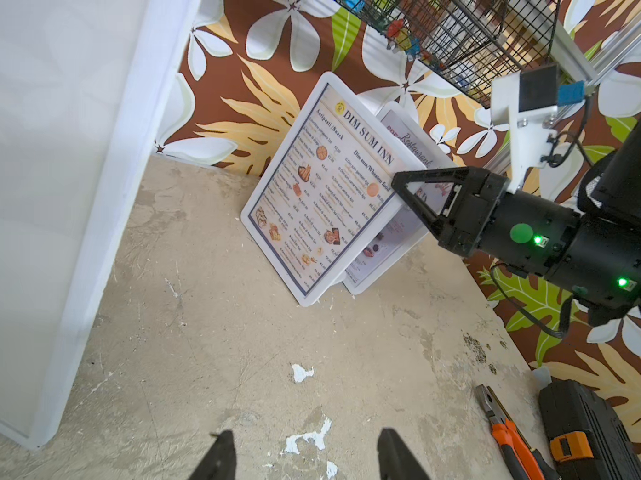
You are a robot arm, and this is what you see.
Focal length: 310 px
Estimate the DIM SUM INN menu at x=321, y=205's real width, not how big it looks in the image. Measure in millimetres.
about 215 millimetres
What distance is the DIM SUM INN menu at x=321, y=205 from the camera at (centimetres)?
about 38.6 centimetres
